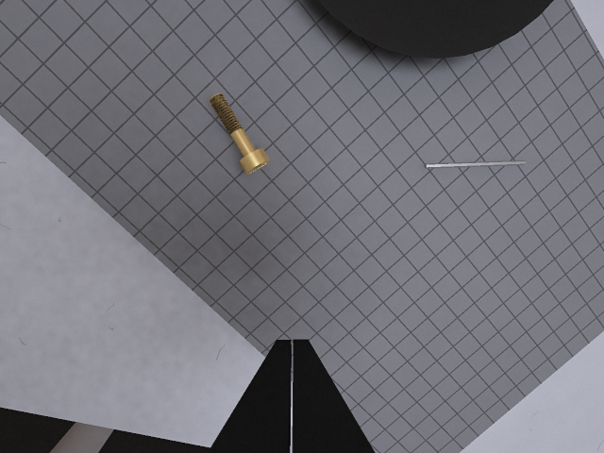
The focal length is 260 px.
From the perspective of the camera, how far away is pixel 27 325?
190mm

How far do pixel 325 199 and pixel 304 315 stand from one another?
92mm

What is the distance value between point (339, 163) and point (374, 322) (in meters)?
0.13

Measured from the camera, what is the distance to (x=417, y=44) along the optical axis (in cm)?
16.3

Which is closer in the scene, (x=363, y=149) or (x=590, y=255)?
(x=363, y=149)

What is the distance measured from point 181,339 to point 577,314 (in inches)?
13.19

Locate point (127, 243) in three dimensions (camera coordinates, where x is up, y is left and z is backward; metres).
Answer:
(-0.013, 0.125, -0.187)

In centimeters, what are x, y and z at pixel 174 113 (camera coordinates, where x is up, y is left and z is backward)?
(7.5, 8.6, -17.4)

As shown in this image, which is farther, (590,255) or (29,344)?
(590,255)

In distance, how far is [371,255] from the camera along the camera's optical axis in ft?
0.66

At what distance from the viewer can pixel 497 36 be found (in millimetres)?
165

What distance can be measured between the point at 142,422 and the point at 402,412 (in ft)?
0.71

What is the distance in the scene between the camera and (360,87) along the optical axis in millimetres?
182

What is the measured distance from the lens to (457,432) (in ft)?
0.77

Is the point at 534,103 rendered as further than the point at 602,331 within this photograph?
No

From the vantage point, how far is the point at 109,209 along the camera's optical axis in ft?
0.59

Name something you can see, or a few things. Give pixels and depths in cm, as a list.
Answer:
- bolt [239, 136]: 16.7 cm

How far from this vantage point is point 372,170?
0.630 feet
